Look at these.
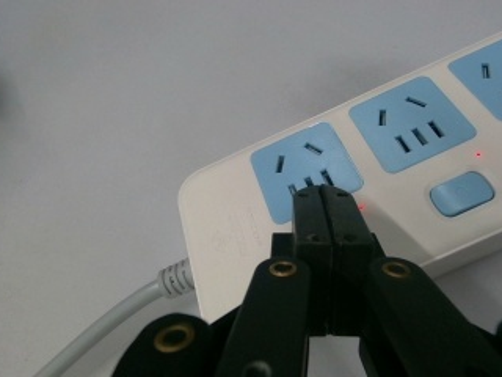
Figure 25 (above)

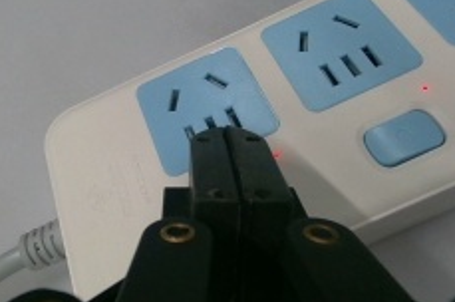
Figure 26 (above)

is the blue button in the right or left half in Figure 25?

Right.

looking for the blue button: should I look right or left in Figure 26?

Right.

